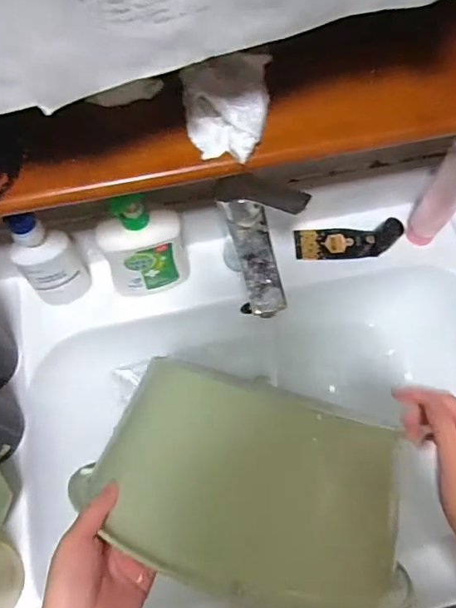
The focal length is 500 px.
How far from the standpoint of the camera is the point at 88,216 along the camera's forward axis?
0.68m

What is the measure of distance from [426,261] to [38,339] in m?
0.54

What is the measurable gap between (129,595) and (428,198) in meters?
0.54

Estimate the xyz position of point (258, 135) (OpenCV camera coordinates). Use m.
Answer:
(0.024, -0.130, 0.391)

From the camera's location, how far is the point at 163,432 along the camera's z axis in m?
0.40

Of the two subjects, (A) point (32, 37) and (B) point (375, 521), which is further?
(B) point (375, 521)

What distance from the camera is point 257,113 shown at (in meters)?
0.39

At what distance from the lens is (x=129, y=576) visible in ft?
1.18

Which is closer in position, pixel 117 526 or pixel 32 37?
pixel 32 37

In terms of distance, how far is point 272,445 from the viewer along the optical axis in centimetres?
38.8

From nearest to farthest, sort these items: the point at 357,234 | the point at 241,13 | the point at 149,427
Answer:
the point at 241,13, the point at 149,427, the point at 357,234

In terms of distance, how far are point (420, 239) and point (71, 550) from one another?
557 millimetres

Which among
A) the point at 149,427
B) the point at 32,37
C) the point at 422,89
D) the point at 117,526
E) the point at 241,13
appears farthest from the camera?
the point at 422,89

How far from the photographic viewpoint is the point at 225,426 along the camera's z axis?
0.39m

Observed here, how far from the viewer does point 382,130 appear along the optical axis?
44.8 cm

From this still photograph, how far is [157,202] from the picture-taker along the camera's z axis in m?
0.57

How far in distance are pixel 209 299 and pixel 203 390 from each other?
32.9 centimetres

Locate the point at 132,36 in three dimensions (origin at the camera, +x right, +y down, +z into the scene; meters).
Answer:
(-0.049, -0.137, 0.260)

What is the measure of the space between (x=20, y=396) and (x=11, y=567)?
0.19 meters

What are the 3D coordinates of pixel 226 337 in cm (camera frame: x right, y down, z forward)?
(-0.3, 5.3, 79.5)

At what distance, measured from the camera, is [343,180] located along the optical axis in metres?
0.69

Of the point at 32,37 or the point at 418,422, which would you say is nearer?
the point at 32,37

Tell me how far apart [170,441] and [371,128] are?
0.32 m
